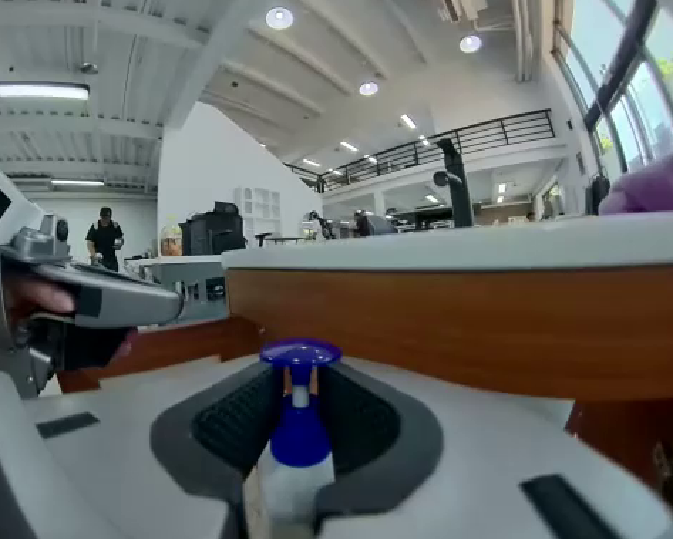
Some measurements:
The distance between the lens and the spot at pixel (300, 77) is 17.0 ft.
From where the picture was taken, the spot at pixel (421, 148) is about 18.9 ft away.
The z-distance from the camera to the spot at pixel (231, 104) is 18.4 ft.
